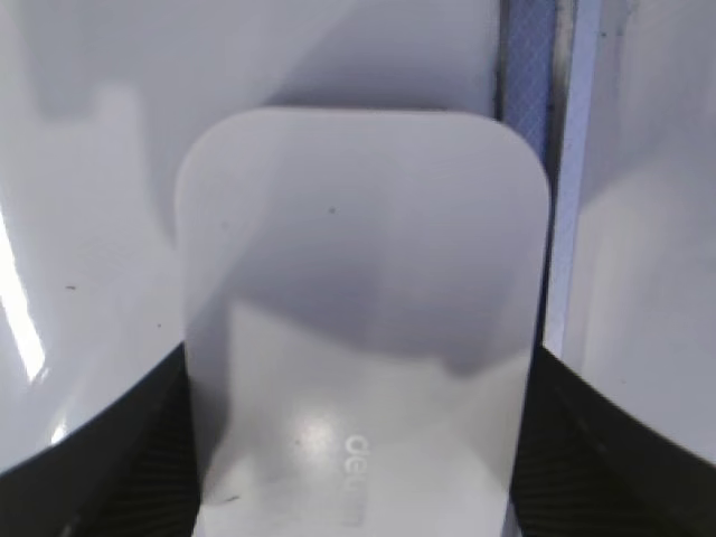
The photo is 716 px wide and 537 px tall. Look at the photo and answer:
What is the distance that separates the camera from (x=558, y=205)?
0.120 metres

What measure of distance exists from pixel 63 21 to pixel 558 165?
10.1 cm

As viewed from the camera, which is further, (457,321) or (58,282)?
(58,282)

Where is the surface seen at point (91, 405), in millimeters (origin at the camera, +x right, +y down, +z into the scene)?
(-68, 40, 140)

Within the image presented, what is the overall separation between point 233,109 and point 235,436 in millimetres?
64

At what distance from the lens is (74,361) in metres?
0.134

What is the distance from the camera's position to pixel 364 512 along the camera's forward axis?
4.29 inches

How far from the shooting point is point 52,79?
0.106 m

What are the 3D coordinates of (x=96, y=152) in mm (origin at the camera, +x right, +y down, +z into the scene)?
(-54, -20, 113)

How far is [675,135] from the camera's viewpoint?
0.119 metres

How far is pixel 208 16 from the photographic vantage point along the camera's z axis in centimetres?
10.3

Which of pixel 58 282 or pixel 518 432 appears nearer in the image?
pixel 518 432

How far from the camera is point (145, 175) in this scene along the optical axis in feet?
0.377

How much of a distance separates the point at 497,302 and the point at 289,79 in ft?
0.192

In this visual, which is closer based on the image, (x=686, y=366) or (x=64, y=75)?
(x=64, y=75)

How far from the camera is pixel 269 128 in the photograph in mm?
89

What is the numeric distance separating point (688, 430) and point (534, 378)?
0.091 meters
